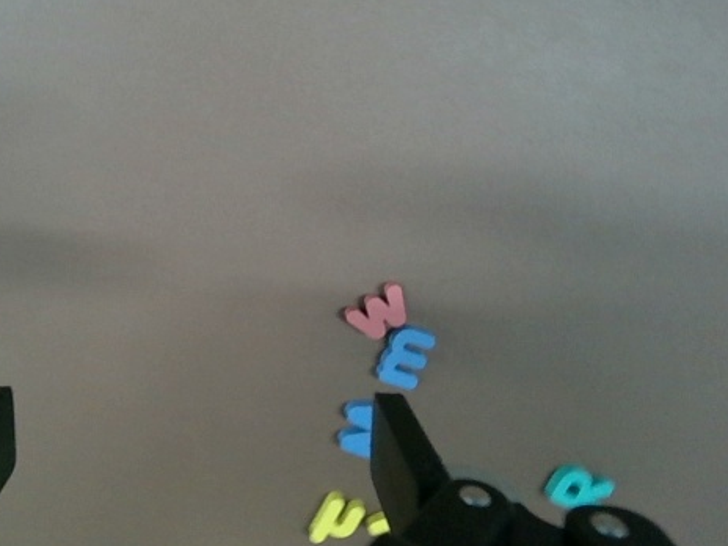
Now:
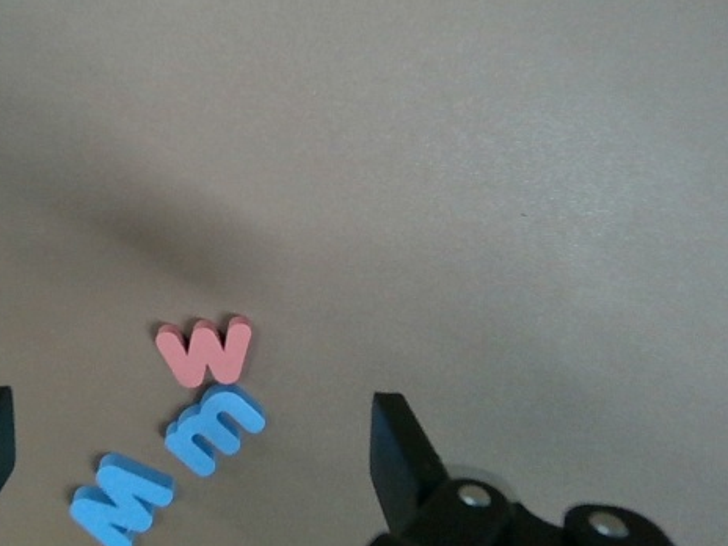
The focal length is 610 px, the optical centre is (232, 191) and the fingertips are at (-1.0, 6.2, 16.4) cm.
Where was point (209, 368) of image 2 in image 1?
[385, 321]
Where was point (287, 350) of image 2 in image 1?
[427, 288]
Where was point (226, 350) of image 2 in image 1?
[391, 305]
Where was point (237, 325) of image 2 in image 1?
[390, 287]
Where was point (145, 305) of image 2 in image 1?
[326, 300]
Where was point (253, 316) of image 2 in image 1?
[396, 277]
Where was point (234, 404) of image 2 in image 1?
[410, 335]
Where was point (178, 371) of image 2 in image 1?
[368, 331]
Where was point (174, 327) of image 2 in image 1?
[353, 306]
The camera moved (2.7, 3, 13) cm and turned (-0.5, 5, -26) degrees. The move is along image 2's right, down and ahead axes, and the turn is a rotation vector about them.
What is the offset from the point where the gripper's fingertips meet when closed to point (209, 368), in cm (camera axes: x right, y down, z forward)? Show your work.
In image 1: (385, 321)
Lens distortion: small
Corrected for the turn = (385, 321) rotated by (0.5, -5, 26) degrees = (261, 355)
Parallax in x = 261 - 209 = 52 px
Pixels from centre = 261 - 232 = 29 px
Depth = (focal length * move right - pixels from centre * move ahead) / parallax = (610 * 2.7 - 29 * 13) / 52 = (1647 - 377) / 52 = 1270 / 52 = 24.4 cm
Right of the camera = (x - centre x) * depth / focal length = (209 - 232) * 24.4 / 610 = -0.9 cm
Down from the camera = (y - centre y) * depth / focal length = (368 - 191) * 24.4 / 610 = 7.1 cm
From the fingertips = (right, down, depth) - fingertips = (-0.9, 7.1, 24.4) - (-1.0, 6.2, 16.4) = (0.1, 0.9, 8.0) cm
Between the fingers? no
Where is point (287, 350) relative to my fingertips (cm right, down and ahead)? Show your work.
In image 1: (427, 288)
Lens distortion: small
Corrected for the turn = (427, 288) rotated by (0.5, -5, 26) degrees = (312, 343)
Parallax in x = 312 - 287 = 25 px
Pixels from centre = 312 - 232 = 80 px
Depth = (focal length * move right - pixels from centre * move ahead) / parallax = (610 * 2.7 - 80 * 13) / 25 = (1647 - 1040) / 25 = 607 / 25 = 24.3 cm
Right of the camera = (x - centre x) * depth / focal length = (287 - 232) * 24.3 / 610 = 2.2 cm
Down from the camera = (y - centre y) * depth / focal length = (350 - 191) * 24.3 / 610 = 6.3 cm
From the fingertips = (right, down, depth) - fingertips = (2.2, 6.3, 24.3) - (-1.0, 6.2, 16.4) = (3.2, 0.1, 7.9) cm
Between the fingers? no
